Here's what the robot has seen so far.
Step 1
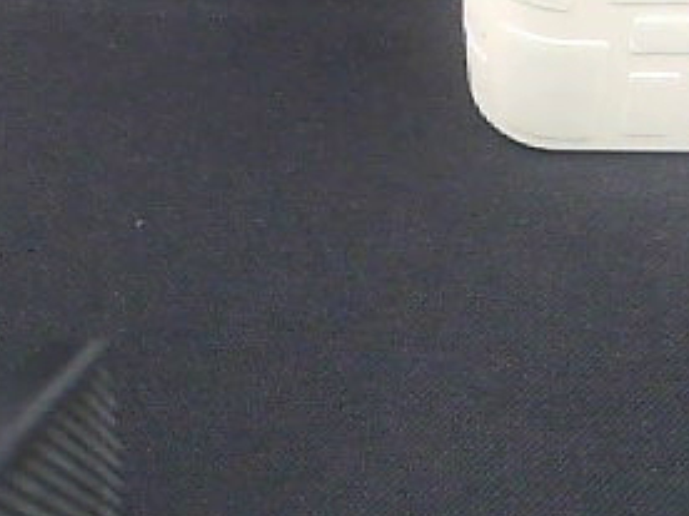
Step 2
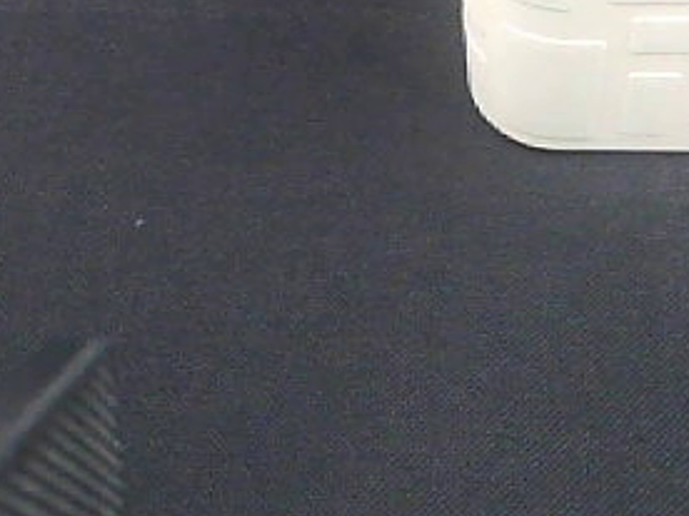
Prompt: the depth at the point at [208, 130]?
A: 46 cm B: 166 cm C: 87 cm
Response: A

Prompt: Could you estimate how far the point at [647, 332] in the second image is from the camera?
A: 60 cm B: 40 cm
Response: B

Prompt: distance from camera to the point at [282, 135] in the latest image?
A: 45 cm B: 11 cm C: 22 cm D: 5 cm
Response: A

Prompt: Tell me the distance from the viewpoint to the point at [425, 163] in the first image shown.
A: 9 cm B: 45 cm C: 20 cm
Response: B

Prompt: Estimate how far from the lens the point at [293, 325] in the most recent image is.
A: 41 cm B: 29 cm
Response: A

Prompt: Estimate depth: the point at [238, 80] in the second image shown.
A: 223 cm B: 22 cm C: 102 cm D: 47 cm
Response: D

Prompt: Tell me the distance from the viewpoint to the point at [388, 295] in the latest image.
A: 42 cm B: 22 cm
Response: A

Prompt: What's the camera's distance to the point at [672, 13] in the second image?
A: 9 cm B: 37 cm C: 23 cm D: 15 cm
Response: B

